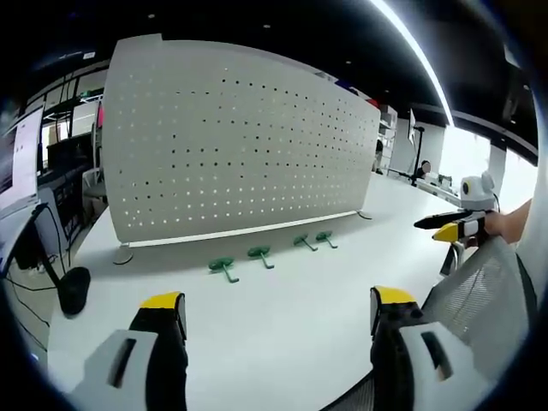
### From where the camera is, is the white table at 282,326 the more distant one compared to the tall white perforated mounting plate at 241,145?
no

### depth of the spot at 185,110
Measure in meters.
around 0.242m

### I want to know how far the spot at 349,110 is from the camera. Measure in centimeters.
around 40.5cm

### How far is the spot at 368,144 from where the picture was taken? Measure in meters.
around 0.494m

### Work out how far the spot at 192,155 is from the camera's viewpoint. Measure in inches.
around 11.1in

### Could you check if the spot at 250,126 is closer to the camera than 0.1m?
no

